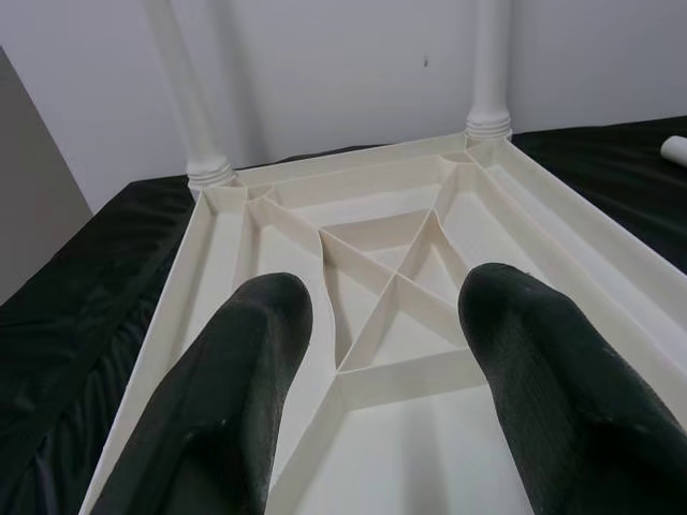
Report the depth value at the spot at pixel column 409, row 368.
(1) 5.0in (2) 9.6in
(2)
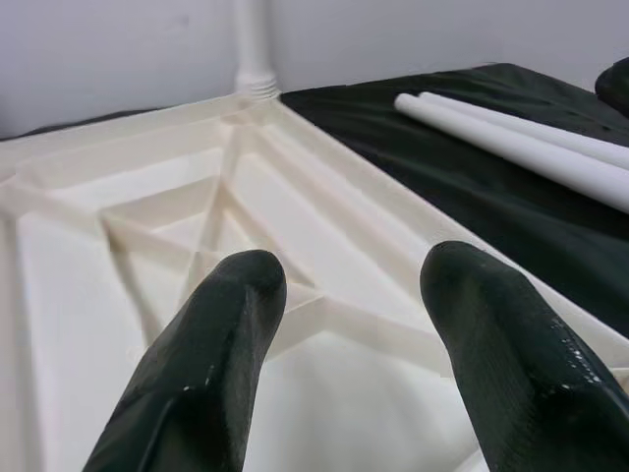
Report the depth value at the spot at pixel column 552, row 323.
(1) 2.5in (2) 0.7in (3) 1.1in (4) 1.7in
(1)
